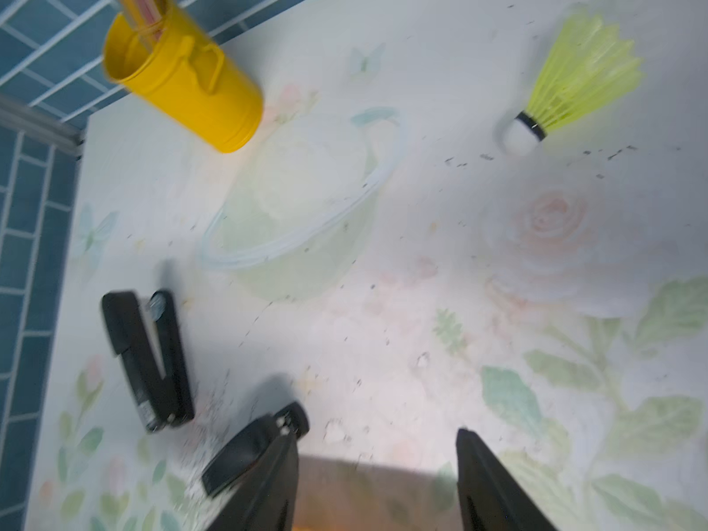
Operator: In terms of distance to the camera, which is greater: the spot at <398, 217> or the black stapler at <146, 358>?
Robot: The black stapler at <146, 358>, it's more distant.
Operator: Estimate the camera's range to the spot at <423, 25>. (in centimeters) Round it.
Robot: It's roughly 31 centimeters from the lens.
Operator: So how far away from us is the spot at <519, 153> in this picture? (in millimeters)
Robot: Estimated at 240 millimeters.
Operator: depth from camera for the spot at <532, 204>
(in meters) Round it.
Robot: Its depth is about 0.23 meters.
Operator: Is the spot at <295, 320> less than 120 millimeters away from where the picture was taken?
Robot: no
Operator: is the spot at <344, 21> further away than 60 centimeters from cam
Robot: no
